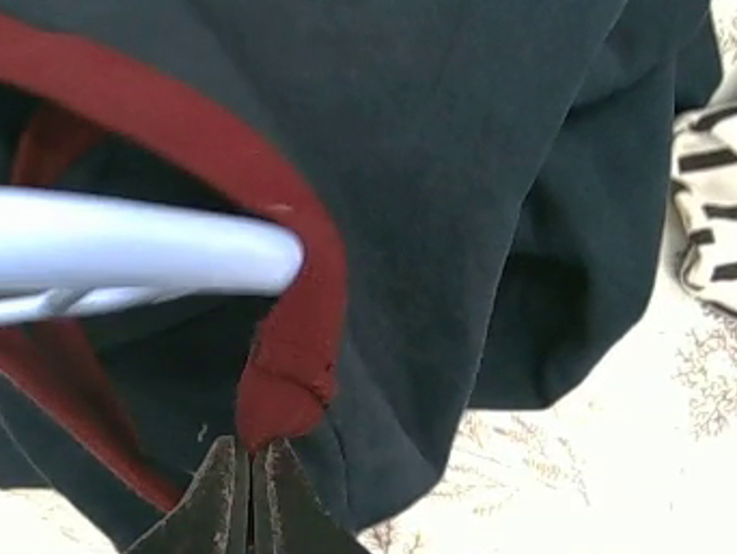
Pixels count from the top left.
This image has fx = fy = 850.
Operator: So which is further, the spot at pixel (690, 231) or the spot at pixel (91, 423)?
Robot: the spot at pixel (690, 231)
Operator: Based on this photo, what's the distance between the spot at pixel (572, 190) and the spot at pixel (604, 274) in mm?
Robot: 22 millimeters
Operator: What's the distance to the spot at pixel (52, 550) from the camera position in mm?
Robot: 263 millimeters
